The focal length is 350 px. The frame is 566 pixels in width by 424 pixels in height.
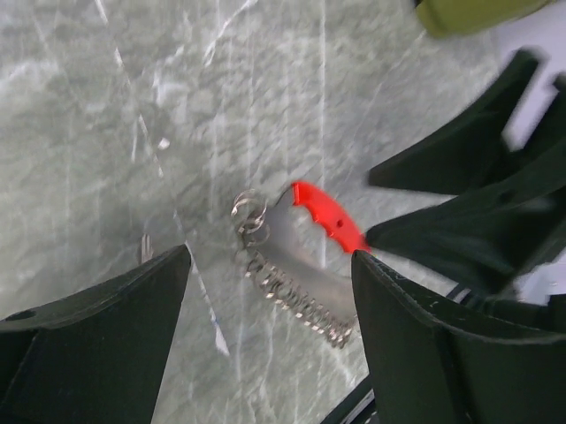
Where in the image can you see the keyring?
[261,210]

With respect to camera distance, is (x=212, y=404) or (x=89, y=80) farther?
(x=212, y=404)

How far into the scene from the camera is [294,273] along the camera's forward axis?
281 millimetres

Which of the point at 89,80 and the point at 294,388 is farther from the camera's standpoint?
the point at 294,388

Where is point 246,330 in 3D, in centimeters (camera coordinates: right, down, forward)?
(-2.6, 8.6, 25.4)

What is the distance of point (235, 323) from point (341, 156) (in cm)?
17.6

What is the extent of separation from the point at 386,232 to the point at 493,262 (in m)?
0.057

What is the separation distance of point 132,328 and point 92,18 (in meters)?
0.192

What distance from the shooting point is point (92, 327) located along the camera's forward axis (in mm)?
76

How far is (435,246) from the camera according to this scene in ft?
0.617

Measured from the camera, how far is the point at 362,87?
344 mm

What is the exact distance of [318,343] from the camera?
29.6 centimetres

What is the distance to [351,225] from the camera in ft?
1.042

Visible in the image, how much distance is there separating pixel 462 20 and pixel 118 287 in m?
0.453

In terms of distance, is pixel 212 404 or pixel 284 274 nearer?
pixel 212 404

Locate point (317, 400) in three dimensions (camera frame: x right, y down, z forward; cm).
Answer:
(3.0, 15.9, 29.2)

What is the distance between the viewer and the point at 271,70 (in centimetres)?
27.7

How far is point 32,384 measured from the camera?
0.061 metres
